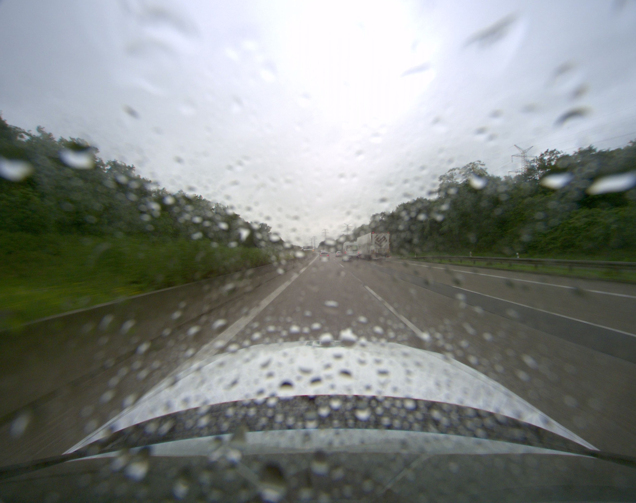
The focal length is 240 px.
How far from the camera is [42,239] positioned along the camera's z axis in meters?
24.8

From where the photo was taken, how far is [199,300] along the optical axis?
595 cm

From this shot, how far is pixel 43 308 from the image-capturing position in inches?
109

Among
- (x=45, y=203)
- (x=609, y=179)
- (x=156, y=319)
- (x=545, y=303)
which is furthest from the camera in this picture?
(x=609, y=179)

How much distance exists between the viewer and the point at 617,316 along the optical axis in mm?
5195

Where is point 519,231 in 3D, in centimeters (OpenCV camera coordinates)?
(2719, -256, 3278)

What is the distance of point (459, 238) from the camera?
4411 centimetres

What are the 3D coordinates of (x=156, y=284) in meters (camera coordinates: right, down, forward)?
(-3.50, 0.72, 5.02)

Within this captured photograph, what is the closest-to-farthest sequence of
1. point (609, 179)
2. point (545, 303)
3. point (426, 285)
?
point (545, 303) → point (426, 285) → point (609, 179)

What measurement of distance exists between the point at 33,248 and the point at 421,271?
118 feet

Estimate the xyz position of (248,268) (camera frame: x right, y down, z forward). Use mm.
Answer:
(-3169, 758, 10148)

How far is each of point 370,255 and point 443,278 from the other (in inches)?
773

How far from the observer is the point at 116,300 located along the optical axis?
3.87 metres

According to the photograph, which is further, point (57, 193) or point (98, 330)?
point (57, 193)

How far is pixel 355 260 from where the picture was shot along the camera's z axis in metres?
32.3

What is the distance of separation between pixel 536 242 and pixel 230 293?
37.3m

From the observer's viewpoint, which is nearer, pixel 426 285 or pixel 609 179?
pixel 426 285

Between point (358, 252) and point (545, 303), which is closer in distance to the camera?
point (545, 303)

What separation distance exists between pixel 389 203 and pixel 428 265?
12.2 metres

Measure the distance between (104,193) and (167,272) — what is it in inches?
1852

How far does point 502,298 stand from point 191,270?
29.3ft

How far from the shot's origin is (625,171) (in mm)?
35566

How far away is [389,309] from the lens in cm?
617
